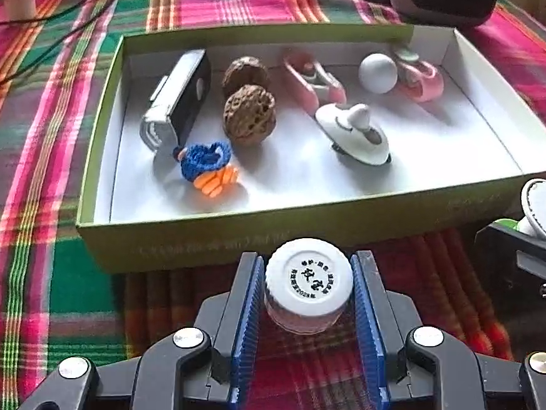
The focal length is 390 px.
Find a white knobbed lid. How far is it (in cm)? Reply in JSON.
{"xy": [355, 133], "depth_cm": 19.2}
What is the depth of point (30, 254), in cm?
14.7
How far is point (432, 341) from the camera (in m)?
0.08
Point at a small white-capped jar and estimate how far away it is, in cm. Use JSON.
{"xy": [307, 281], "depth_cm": 11.2}
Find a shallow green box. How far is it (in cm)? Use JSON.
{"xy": [243, 233], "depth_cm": 14.4}
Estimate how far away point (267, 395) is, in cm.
12.5
